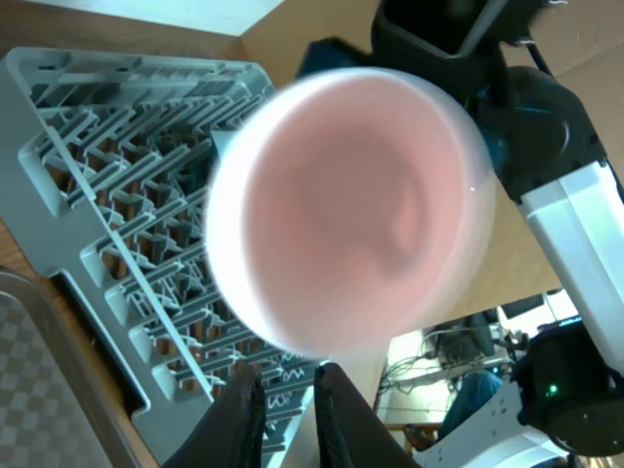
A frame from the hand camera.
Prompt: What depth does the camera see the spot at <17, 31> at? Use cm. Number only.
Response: 45

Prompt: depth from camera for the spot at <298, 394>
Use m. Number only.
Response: 0.49

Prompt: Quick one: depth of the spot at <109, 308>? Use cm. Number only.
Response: 35

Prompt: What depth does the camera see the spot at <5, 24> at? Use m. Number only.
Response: 0.44

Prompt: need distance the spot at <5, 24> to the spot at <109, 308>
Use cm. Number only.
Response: 34

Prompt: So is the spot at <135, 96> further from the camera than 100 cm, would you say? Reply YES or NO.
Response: NO.

